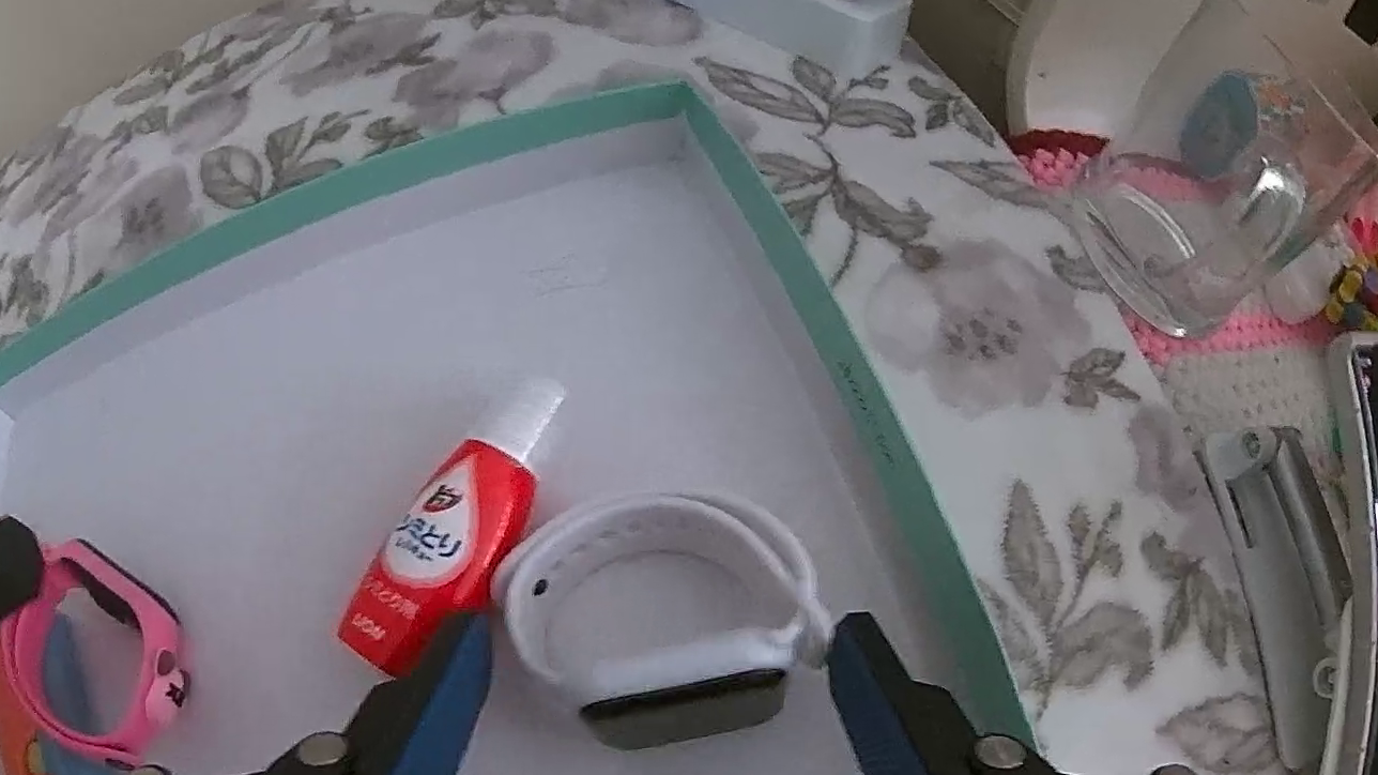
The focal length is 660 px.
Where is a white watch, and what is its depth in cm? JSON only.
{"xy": [716, 684], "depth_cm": 10.0}
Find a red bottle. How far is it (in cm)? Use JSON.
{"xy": [430, 568], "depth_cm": 12.1}
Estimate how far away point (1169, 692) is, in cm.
12.1
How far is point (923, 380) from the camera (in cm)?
16.0
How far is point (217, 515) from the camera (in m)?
0.147
